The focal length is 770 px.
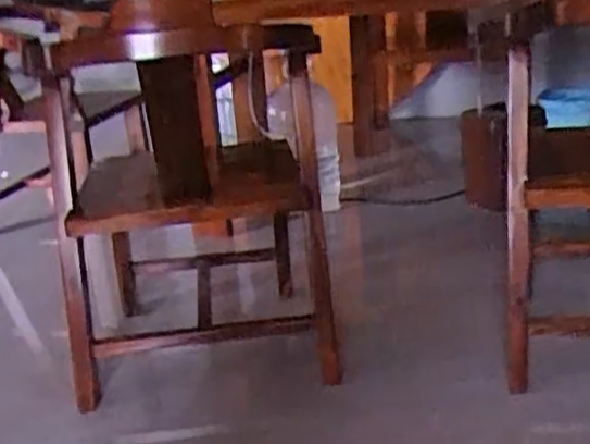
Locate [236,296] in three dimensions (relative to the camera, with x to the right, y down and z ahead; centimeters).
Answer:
(-16.3, 20.7, 213.0)

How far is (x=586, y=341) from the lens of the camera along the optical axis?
4.985 ft

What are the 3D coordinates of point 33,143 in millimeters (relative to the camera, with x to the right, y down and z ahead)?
(-907, -273, 2644)

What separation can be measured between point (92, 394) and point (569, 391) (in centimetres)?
94.2

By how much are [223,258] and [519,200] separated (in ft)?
2.802

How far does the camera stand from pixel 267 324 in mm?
1584

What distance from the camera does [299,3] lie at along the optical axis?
2562mm

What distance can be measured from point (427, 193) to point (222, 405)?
1434 millimetres

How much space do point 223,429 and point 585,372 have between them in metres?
0.728

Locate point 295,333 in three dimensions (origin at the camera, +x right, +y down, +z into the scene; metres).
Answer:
(0.000, 0.225, 1.547)

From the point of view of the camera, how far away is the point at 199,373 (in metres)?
1.647

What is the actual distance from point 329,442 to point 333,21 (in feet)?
4.643

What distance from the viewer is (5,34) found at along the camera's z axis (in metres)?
2.283

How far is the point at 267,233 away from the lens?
2.273 m

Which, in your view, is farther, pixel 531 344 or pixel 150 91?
pixel 531 344

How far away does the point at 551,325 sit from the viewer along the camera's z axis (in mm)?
1543

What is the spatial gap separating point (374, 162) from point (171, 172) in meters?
1.585

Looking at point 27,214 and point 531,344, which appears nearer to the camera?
point 531,344

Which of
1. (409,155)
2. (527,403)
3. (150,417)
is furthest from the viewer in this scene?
(409,155)

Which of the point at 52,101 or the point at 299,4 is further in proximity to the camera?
the point at 299,4

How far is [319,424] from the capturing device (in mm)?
1525

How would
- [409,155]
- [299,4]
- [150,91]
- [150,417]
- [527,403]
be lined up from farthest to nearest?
[409,155] > [299,4] > [150,417] > [527,403] > [150,91]

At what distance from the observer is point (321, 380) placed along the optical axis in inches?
61.74
